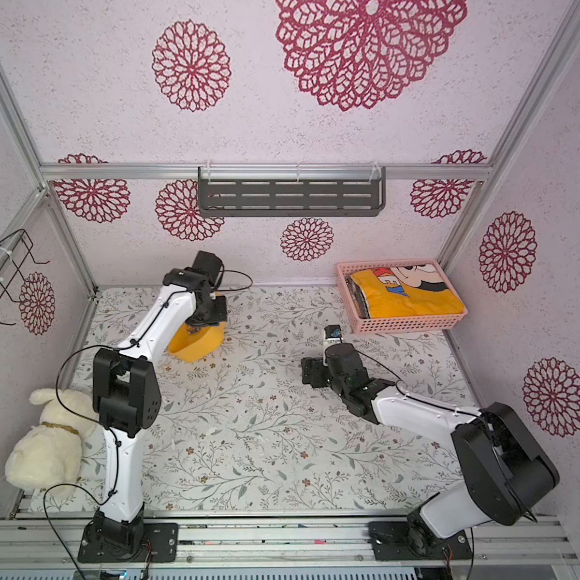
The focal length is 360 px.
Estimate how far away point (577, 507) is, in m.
0.739
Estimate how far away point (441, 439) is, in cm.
53.4
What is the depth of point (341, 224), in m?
1.113
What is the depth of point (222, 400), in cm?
96.9
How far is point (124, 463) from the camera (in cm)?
60.1
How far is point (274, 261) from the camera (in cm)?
122.0
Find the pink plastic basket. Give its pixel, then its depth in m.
(359, 325), 1.070 m
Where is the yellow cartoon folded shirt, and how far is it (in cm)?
(401, 291), 112.0 cm
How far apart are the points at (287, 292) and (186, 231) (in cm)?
39.0
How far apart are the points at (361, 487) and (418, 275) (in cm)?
70.8
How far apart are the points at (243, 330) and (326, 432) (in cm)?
39.1
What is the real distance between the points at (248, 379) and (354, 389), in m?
0.370
